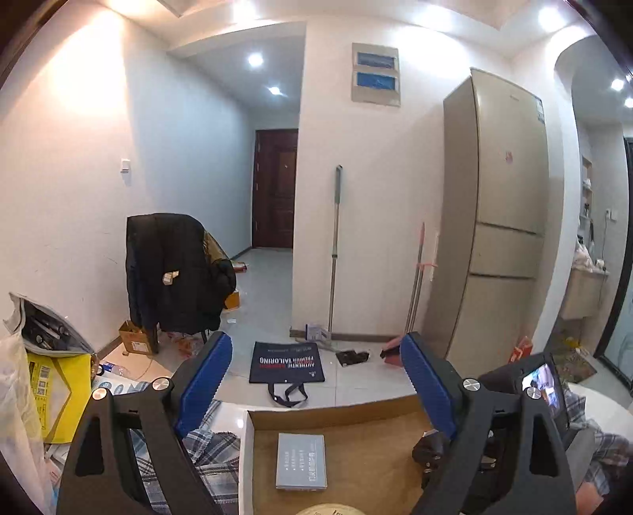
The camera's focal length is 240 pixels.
depth of the point at x=240, y=93
Report lengths in meters.
2.64
depth of the carton at x=301, y=461
Report lengths in meters.
0.18
depth of the point at x=195, y=298
Report lengths in meters.
1.13
depth of the point at x=446, y=302
Report lengths in meters.
1.25
depth of the point at x=511, y=266
Report lengths in meters.
0.95
depth of the point at x=140, y=149
Report lengths in meters.
1.36
what depth is the point at x=356, y=263 at
Report lengths in meters.
1.52
Tell me the distance between the carton at x=301, y=461 and the point at x=240, y=93. Report lengths in meters.
3.74
